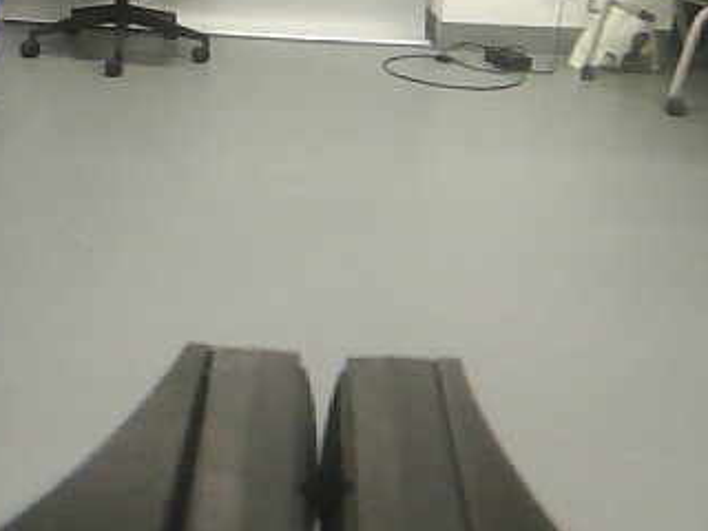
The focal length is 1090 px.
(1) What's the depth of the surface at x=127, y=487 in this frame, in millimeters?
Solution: It's 92 mm away.
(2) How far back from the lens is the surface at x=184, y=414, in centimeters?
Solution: About 11 cm from the camera.
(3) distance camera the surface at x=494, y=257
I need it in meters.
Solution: Depth: 2.46 m.
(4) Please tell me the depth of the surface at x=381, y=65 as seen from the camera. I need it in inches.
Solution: Roughly 153 in.
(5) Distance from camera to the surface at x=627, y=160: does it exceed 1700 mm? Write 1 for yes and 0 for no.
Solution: 1
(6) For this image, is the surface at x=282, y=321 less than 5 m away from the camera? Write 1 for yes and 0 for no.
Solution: 1
